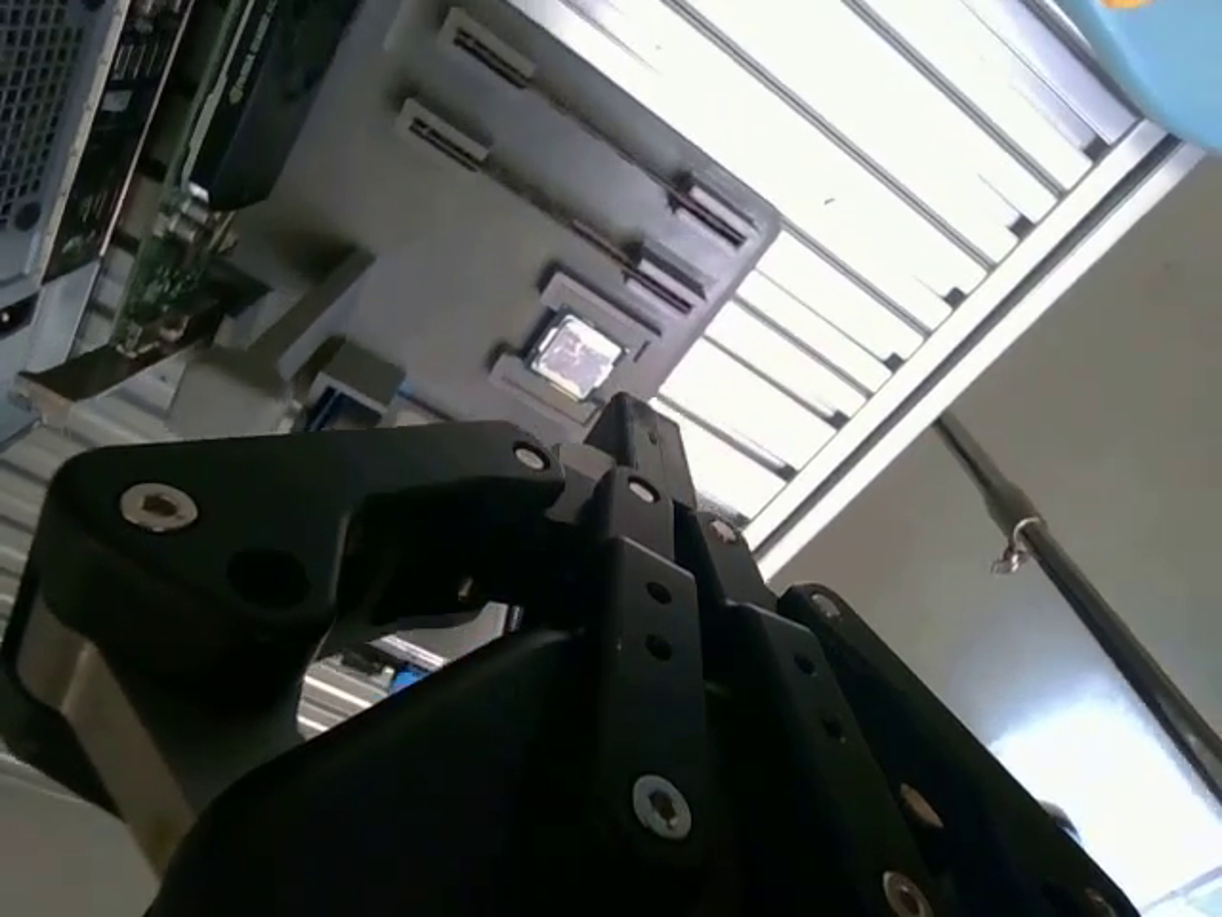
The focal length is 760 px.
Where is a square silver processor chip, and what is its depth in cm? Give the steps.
Location: (575, 358)
Edge pixels: (543, 336), (605, 377)
Span in pixels = √((605 − 543)² + (377 − 336)²) = 74 px
Physical span ≈ 3.5 cm
Depth = focal length × physical span ÷ span in pixels = 760 × 3.5 ÷ 74 = 35.9 cm
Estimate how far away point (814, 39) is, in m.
0.30
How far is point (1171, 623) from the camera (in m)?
1.49
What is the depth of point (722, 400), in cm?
38.5
